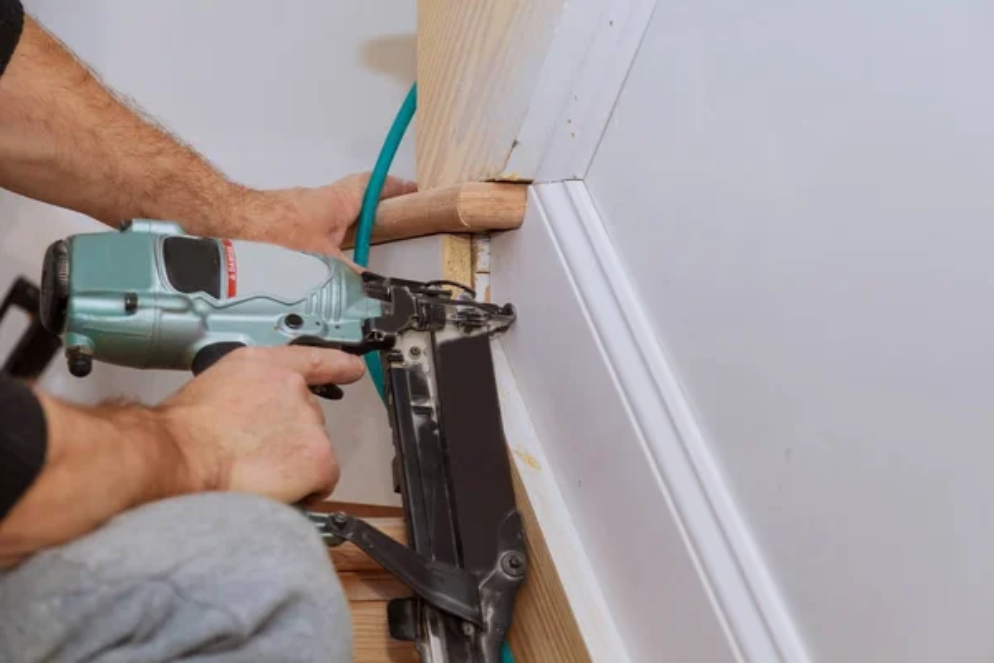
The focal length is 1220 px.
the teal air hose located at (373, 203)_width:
1.0 cm
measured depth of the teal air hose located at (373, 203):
87.9 cm
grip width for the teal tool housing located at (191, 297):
7.4 cm
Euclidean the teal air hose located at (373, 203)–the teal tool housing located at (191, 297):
21.4 cm
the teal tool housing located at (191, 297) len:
19.4 cm
